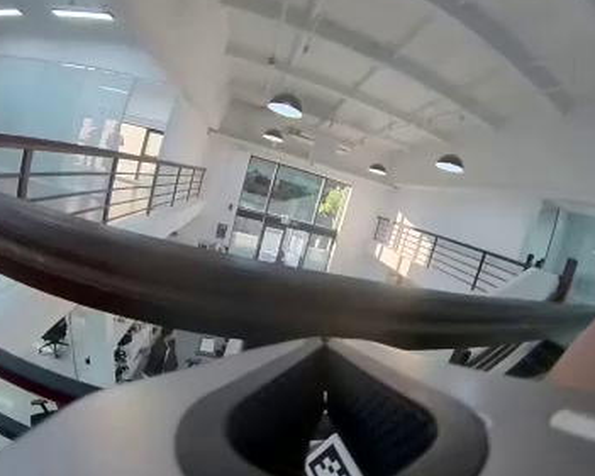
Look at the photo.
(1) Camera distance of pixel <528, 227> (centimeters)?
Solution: 342.9 centimeters
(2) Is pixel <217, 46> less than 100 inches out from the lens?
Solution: no
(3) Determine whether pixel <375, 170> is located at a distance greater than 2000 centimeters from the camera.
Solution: no
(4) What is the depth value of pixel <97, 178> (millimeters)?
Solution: 2215 millimeters
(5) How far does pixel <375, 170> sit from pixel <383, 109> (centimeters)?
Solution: 190.7 centimeters
